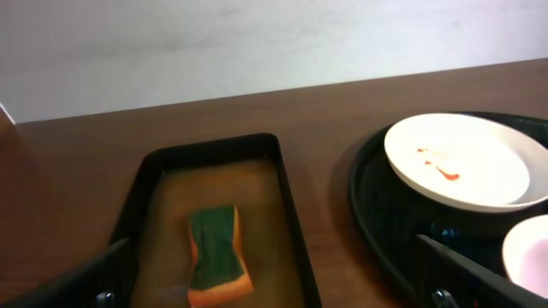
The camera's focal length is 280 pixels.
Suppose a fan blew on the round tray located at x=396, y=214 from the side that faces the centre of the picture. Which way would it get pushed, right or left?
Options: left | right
right
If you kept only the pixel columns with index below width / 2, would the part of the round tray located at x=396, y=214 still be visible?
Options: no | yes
no
